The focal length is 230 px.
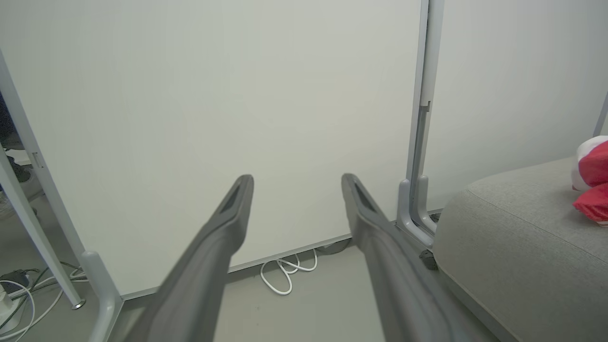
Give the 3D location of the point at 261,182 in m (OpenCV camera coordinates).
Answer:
(-0.118, 0.054, 0.647)

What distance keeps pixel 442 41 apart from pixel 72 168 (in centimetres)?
101.1

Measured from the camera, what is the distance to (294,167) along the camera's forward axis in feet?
2.176

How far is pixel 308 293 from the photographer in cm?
69.3

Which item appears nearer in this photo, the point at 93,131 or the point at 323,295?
the point at 93,131

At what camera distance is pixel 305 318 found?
619mm

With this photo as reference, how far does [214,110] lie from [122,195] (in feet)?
1.002

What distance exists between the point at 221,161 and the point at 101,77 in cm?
30.1

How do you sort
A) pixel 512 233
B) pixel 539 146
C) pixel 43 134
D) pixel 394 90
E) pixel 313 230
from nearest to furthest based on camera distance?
pixel 512 233
pixel 43 134
pixel 394 90
pixel 313 230
pixel 539 146

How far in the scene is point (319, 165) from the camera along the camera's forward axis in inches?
26.96

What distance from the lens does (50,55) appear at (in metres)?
0.424

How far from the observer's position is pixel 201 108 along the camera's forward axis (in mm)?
540

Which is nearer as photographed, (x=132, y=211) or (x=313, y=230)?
(x=132, y=211)

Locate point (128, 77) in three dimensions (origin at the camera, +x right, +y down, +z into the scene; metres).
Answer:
(-0.370, -0.182, 0.478)

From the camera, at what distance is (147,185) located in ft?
1.832

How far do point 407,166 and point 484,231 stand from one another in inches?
13.77

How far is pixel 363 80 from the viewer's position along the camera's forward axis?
640 millimetres

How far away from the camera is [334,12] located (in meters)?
0.558

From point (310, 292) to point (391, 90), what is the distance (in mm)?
648

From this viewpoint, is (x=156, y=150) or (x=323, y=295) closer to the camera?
(x=156, y=150)

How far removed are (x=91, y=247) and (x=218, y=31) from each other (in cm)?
61.6

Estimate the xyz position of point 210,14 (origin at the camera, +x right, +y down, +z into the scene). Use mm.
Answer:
(-198, -318, 485)

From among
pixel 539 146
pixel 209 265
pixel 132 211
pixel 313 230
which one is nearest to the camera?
pixel 209 265
